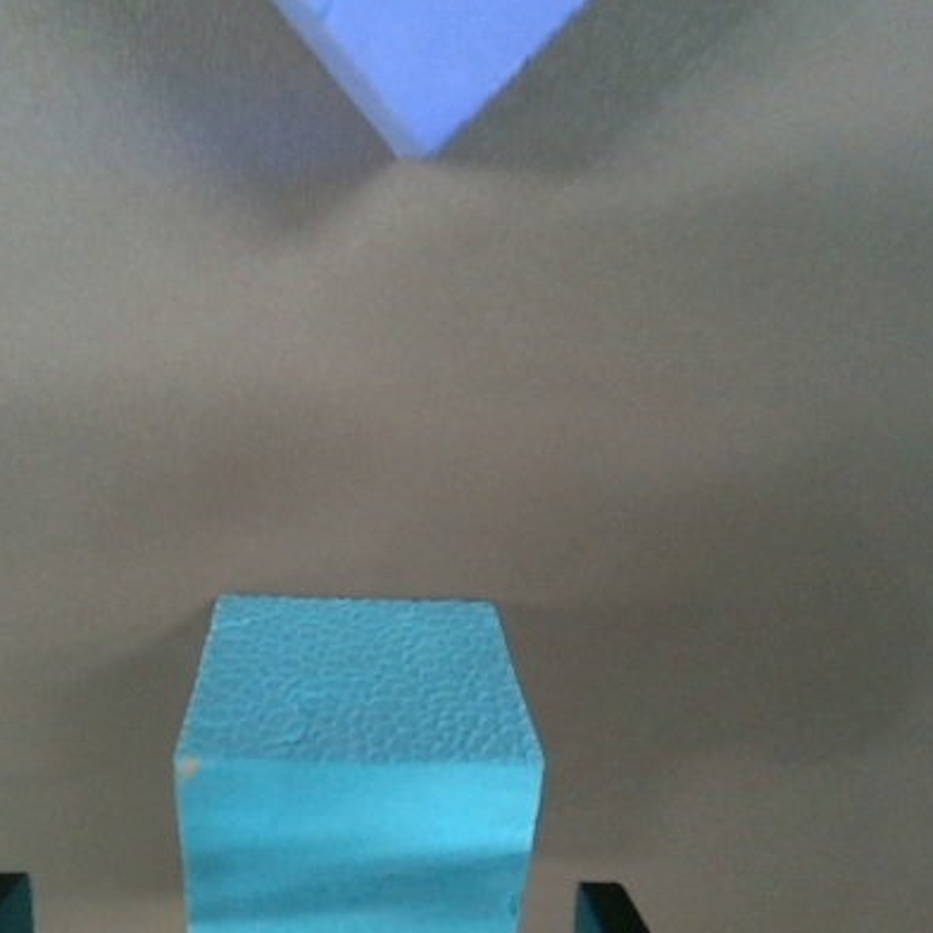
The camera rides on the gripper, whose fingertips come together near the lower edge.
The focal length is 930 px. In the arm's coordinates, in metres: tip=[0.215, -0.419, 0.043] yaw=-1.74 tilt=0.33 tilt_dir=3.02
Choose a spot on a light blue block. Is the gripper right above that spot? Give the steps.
Light blue block: pixel (358, 760)
Going straight down, the gripper lands at: (304, 927)
Gap right in the image ≈ 0.010 m
Gap up in the image ≈ 0.040 m
Image right, in the arm's axes = (cos(yaw), sin(yaw)) = (cos(-1.74), sin(-1.74)) = (-0.168, -0.986)
Image up, in the arm's axes = (-sin(yaw), cos(yaw)) = (0.986, -0.168)
Move = gap right × image right + gap up × image up = 0.010 × (-0.168, -0.986) + 0.040 × (0.986, -0.168) = (0.038, -0.017) m
Target = tip + move = (0.215, -0.419) + (0.038, -0.017) = (0.253, -0.436) m
Distance to move = √(0.038² + (-0.017)²) = 0.042 m
Lined up (within 0.02 m)? 0.042 ≥ 0.02, so no
